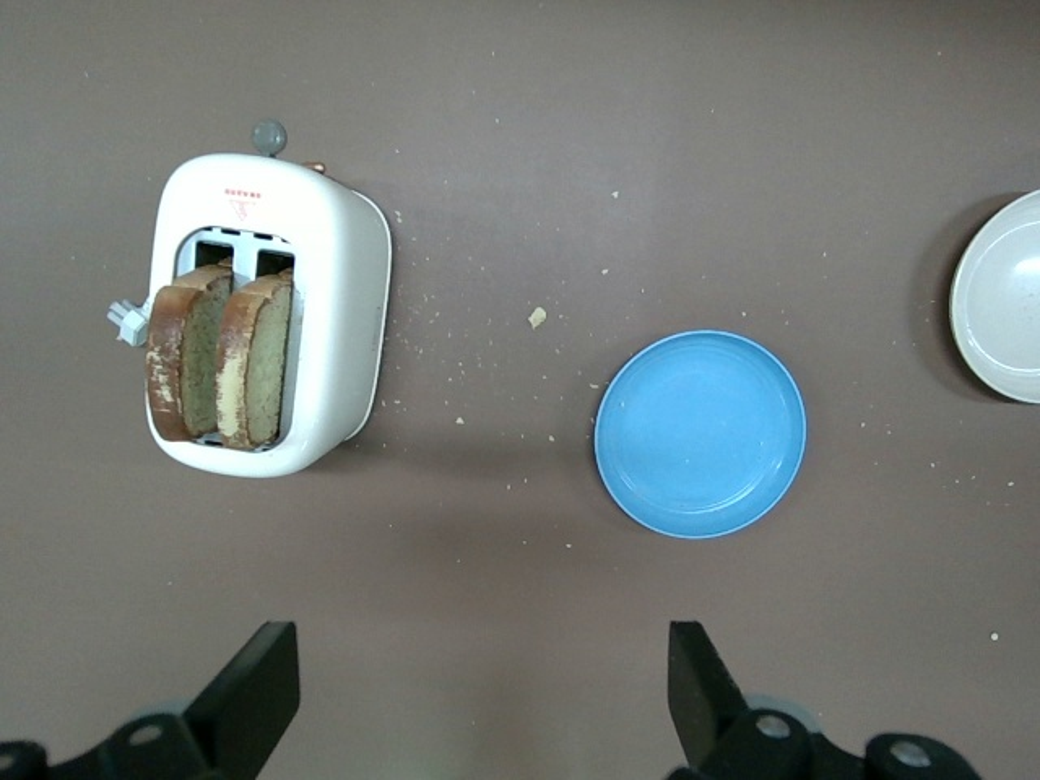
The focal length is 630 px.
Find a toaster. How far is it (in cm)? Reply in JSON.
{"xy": [272, 215], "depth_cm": 41.4}
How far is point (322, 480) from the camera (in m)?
0.610
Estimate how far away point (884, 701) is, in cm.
65.3
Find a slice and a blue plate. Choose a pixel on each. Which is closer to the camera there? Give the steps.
Slice: pixel (189, 304), depth ≈ 36.6 cm
Blue plate: pixel (702, 415), depth ≈ 60.0 cm
Compare the depths: 36.6 < 60.0
Closer: slice
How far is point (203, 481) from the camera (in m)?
0.609
